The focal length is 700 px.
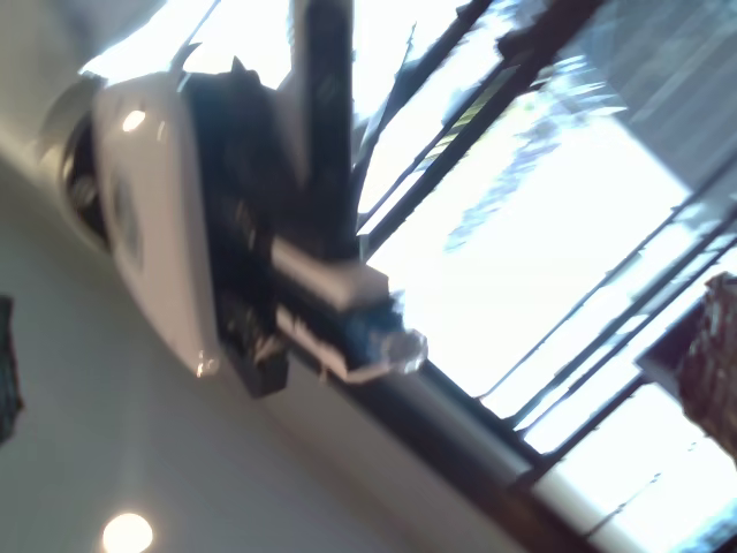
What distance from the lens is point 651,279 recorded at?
118.81 inches

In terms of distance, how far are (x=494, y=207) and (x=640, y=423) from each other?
107.8 cm

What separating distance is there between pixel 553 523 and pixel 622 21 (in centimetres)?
212.1

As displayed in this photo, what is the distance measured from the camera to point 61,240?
2.335 metres

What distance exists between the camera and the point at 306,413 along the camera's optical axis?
2632 mm

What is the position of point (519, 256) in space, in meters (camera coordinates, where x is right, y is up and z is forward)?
(0.684, 0.110, 3.108)

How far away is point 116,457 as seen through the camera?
89.67 inches

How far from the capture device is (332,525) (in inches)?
102.87

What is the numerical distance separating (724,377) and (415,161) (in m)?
2.611

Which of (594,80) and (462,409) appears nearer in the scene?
(462,409)

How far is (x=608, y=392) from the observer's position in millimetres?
2964

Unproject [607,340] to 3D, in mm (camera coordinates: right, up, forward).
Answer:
(1013, -248, 2952)

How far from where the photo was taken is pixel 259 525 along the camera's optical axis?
246.7 centimetres

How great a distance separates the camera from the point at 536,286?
3127 millimetres

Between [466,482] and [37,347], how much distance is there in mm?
1616

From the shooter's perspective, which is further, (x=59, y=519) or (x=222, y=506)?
(x=222, y=506)

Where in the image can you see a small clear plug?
(404, 346)

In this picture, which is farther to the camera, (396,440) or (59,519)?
(396,440)
